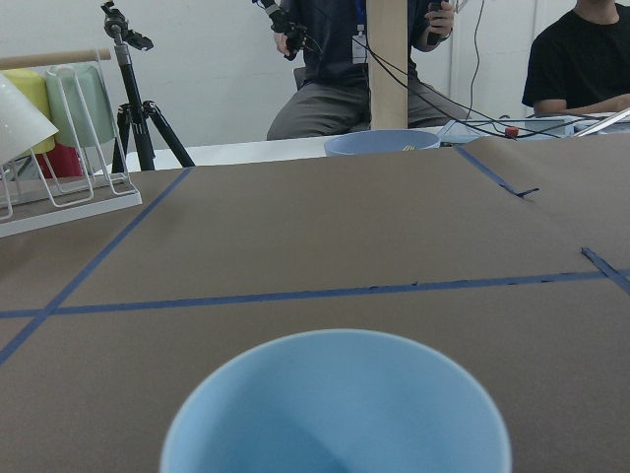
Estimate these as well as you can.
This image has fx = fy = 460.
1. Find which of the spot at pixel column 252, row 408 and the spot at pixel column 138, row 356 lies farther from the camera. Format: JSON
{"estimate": "spot at pixel column 138, row 356"}
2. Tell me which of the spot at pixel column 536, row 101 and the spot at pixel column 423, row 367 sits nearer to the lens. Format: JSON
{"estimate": "spot at pixel column 423, row 367"}
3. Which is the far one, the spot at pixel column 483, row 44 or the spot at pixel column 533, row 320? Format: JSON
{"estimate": "spot at pixel column 483, row 44"}
